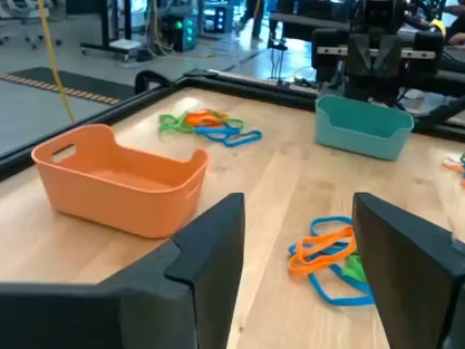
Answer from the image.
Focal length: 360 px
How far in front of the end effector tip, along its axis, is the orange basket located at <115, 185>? Looks like 7.1 in.
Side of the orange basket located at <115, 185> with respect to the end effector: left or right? left
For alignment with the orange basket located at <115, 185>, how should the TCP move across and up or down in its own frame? The gripper should go 5.4 in left and 3.0 in down.
